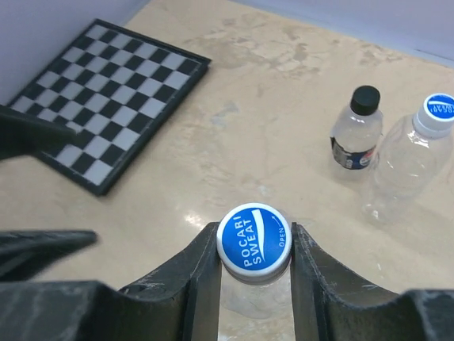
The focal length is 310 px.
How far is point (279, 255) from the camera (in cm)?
12.0
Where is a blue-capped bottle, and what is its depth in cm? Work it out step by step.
Pixel: (254, 238)
Edges: (222, 260), (289, 260)
Apparent span = 289 − 222 = 67 px
Real span ≈ 2.6 cm
Depth = focal length × real span / apparent span = 310 × 2.6 / 67 = 12.0 cm
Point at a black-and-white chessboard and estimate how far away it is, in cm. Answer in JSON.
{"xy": [116, 83], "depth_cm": 57.8}
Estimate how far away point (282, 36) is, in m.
0.61
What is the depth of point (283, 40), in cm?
60.6
